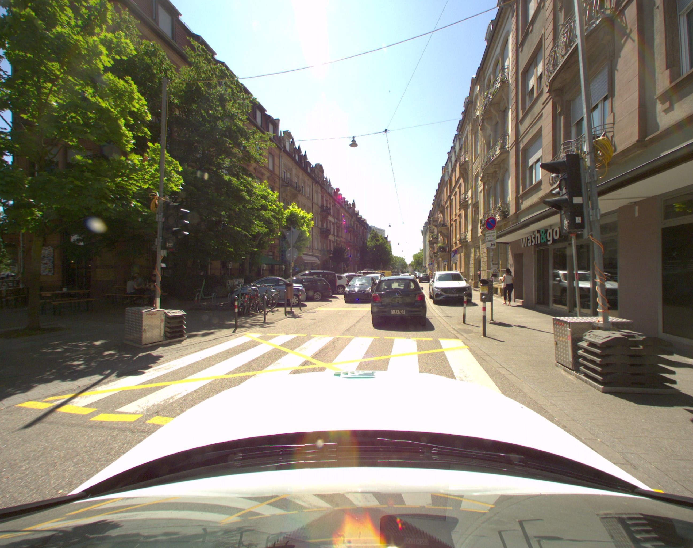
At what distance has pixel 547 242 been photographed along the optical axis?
8.58 m

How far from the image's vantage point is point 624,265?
611cm

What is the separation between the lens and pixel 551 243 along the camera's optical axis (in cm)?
952

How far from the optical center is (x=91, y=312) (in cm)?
979

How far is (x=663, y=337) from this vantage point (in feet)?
16.9

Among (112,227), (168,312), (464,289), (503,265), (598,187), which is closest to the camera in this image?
(598,187)

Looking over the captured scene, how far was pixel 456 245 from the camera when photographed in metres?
31.5

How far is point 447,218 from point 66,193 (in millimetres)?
39670

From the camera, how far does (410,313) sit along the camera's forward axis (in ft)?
23.7

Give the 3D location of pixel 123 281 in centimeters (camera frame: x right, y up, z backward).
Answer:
(-1234, -48, -1403)

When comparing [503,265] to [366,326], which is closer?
[366,326]

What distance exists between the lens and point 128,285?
46.1 ft

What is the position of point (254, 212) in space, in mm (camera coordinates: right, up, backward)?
(-4766, 2875, -12693)

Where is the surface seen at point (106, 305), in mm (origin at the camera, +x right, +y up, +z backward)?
(-11097, -1461, -11744)

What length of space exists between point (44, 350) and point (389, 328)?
7463mm

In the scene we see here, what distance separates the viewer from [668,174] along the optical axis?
13.8 feet

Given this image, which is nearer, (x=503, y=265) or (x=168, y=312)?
(x=168, y=312)

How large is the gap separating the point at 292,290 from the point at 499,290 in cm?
1208

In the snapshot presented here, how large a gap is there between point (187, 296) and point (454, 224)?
97.4ft

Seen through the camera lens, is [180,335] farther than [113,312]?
No

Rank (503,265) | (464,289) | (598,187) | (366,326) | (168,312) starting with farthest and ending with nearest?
(503,265) > (464,289) > (366,326) > (168,312) > (598,187)

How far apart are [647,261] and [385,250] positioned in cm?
6588

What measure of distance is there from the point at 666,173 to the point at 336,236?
4844 centimetres
